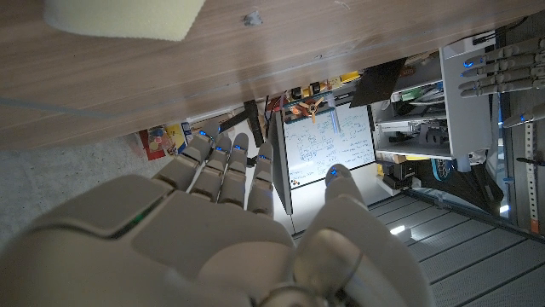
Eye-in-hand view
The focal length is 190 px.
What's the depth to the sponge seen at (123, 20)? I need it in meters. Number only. 0.11
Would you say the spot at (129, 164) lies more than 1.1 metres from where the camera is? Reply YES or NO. NO.
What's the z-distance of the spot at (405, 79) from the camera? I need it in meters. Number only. 2.22
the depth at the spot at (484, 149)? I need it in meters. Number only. 1.74
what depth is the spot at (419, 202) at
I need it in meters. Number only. 2.58
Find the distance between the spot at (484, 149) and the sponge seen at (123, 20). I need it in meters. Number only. 2.63
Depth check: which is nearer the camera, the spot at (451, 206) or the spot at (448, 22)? spot at (448, 22)
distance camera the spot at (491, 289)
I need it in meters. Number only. 1.37
